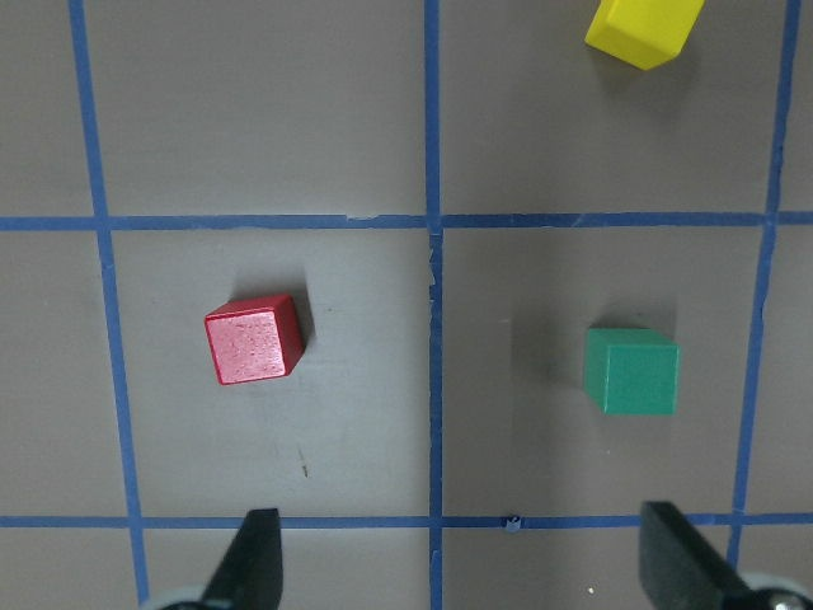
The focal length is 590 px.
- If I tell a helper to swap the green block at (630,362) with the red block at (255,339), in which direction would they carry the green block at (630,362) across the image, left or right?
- Left
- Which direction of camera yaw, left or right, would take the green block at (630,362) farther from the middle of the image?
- Left
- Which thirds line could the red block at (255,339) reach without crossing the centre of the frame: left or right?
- Left
